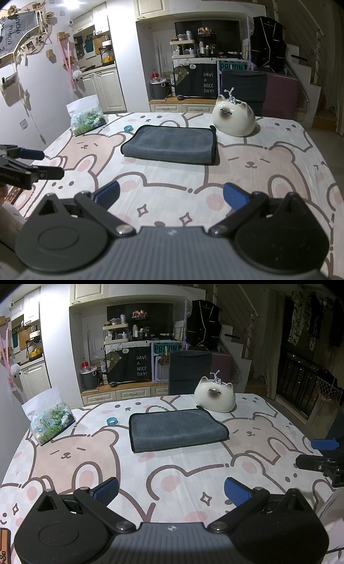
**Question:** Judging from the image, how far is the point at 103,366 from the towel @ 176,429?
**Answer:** Just about 2.06 m.

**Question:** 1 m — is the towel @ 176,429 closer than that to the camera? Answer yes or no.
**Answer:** Yes.

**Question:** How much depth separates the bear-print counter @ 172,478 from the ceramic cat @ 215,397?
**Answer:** Just about 0.21 m.

